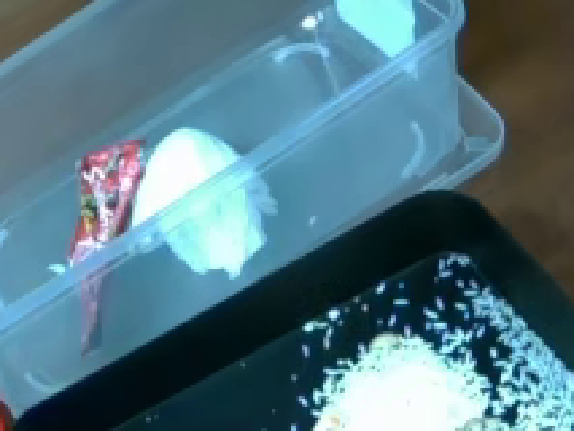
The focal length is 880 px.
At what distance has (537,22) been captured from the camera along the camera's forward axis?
1.864 ft

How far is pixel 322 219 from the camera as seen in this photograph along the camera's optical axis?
0.499m

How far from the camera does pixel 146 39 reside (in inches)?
21.68

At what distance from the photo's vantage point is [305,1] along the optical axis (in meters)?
0.584

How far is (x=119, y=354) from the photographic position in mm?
482

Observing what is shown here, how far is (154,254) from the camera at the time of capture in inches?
19.44

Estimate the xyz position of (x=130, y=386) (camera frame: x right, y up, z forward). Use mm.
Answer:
(-82, -90, 451)

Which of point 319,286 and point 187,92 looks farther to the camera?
point 187,92

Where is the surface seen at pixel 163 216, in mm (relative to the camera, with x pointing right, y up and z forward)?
(-60, -1, 413)

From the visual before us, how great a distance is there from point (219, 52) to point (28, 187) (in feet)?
0.513

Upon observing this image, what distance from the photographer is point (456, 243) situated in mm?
474

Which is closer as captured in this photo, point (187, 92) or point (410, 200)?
point (410, 200)

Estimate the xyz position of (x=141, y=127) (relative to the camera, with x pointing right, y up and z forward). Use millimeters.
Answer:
(-99, 59, 585)

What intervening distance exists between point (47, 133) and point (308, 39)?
18.4 cm

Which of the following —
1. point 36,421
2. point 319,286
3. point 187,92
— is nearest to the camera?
point 36,421

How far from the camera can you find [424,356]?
44.4 cm

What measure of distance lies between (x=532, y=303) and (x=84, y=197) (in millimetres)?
259

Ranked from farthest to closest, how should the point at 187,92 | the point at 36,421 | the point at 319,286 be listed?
the point at 187,92
the point at 319,286
the point at 36,421

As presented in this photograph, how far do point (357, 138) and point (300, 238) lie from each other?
65 millimetres

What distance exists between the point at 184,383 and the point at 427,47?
20.9 centimetres

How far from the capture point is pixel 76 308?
1.433 feet

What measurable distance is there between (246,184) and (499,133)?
0.155 meters
